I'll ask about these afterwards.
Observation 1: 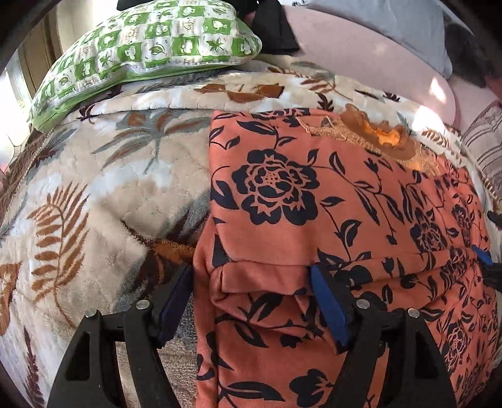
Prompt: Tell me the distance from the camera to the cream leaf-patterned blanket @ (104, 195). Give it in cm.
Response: Approx. 14.6 cm

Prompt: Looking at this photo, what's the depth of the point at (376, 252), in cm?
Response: Approx. 11.6 cm

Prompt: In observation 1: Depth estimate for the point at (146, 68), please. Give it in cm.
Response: Approx. 21.5 cm

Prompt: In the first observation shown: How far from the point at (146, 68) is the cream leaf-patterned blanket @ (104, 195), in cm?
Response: Approx. 23.9 cm

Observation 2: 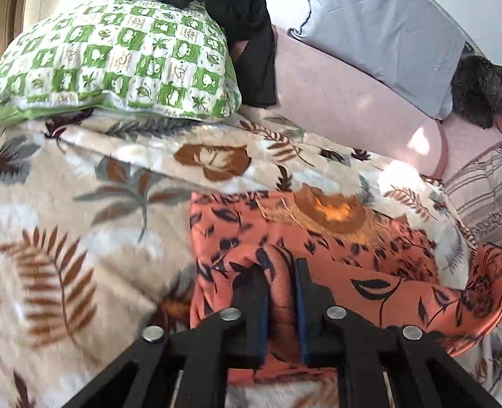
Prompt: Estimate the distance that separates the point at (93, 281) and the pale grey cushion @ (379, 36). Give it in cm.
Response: Approx. 81.8 cm

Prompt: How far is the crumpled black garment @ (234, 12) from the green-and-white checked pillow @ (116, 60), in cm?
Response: Approx. 27.8 cm

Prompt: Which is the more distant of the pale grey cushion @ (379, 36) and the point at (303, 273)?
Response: The pale grey cushion @ (379, 36)

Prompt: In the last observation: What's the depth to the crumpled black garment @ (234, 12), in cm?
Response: Approx. 41.1 cm

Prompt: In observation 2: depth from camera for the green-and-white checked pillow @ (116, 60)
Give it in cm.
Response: Approx. 29.2 cm

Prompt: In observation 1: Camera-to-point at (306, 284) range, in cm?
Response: Approx. 10.2 cm

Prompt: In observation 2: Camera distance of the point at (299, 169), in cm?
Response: Approx. 48.1 cm

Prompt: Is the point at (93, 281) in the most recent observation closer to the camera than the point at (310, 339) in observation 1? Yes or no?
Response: No

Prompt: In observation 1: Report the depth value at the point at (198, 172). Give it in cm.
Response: Approx. 16.8 cm

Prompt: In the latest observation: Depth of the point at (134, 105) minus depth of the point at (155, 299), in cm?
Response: Approx. 11.1 cm

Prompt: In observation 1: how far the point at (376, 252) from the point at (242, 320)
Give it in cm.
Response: Approx. 10.4 cm

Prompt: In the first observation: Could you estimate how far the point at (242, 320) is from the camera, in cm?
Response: Approx. 9.9 cm

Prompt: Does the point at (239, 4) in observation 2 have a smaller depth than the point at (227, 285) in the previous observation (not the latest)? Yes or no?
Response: No

